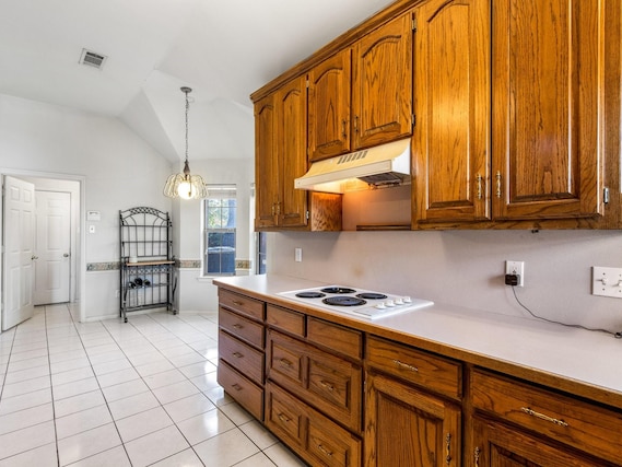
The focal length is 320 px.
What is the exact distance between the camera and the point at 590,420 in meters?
0.85

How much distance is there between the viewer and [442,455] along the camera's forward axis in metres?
1.17

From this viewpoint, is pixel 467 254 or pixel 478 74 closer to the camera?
pixel 478 74

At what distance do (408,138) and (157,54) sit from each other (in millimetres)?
2731

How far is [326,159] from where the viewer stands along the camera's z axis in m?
2.15

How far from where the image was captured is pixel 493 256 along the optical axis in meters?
1.62

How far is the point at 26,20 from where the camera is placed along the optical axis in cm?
266

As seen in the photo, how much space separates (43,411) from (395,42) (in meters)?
3.44

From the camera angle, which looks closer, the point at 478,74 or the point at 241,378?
the point at 478,74

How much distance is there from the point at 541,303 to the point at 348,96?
1498mm

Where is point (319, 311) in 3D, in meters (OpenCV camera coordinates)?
(0.04, 0.40, 1.66)

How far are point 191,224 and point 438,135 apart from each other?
4548 millimetres

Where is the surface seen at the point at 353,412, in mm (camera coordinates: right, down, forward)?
(199, 836, 1513)

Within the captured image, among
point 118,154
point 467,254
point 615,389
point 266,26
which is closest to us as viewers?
point 615,389

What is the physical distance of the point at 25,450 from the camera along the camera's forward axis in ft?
6.53

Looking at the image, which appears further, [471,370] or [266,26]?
[266,26]

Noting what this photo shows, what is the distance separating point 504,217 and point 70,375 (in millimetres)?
3746

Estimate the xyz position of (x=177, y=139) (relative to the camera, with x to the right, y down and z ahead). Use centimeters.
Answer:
(-200, -141, 488)

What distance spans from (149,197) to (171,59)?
2817 mm

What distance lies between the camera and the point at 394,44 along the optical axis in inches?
67.2

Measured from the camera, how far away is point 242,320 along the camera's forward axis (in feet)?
7.58

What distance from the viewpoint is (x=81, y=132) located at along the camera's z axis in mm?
4744

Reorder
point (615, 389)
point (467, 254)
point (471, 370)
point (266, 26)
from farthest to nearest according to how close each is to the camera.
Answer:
point (266, 26) > point (467, 254) > point (471, 370) > point (615, 389)
